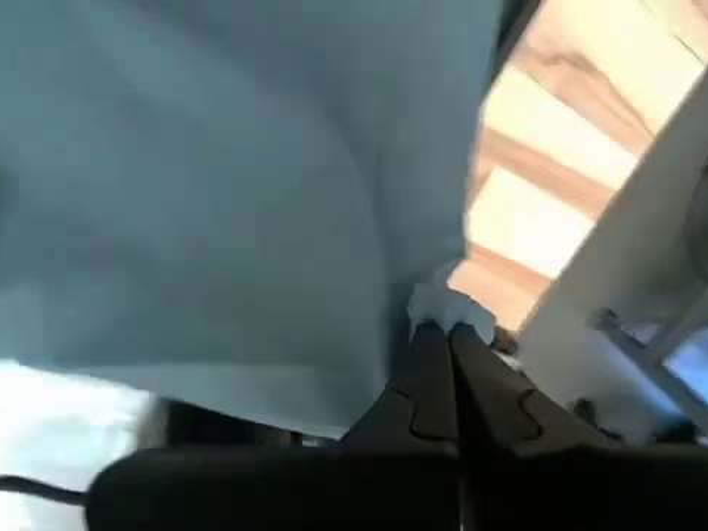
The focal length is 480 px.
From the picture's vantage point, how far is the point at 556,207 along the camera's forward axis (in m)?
0.250

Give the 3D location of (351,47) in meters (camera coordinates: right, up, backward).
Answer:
(0.000, 0.089, -0.195)

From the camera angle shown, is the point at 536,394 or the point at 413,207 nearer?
the point at 536,394

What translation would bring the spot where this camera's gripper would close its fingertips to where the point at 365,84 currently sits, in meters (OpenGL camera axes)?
(-0.017, 0.096, -0.094)

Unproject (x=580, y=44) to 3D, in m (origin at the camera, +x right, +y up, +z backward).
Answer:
(0.109, 0.106, -0.217)

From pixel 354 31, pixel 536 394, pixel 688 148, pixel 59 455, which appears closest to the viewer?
pixel 536 394

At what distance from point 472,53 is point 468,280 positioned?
11.8cm

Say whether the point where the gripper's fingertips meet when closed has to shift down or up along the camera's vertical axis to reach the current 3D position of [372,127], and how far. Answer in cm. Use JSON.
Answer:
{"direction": "up", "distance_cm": 8.0}

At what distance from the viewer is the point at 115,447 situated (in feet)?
0.893

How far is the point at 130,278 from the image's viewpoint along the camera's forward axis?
21.5cm

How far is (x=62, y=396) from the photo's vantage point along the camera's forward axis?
25.2cm

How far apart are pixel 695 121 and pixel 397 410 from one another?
1522 millimetres

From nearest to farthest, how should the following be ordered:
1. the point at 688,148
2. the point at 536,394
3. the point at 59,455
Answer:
the point at 536,394, the point at 59,455, the point at 688,148

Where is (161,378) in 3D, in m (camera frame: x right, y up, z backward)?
(-0.089, -0.053, -0.230)

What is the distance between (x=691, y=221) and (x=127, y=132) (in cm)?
160.1

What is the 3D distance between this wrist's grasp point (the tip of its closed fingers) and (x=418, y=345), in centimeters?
2.0

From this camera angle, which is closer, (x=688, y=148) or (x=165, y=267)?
(x=165, y=267)

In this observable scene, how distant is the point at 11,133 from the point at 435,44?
6.76 inches

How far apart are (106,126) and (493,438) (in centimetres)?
19.4

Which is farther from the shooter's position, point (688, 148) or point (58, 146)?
point (688, 148)

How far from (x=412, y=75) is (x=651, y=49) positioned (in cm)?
12.6

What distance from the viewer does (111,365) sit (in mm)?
222

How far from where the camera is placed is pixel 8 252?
0.206 meters

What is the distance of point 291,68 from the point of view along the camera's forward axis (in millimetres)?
197

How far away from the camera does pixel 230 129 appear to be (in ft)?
0.662

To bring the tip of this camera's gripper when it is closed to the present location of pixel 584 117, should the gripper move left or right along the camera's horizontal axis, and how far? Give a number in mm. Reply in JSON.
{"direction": "right", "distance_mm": 95}

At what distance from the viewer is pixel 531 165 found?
0.236 m
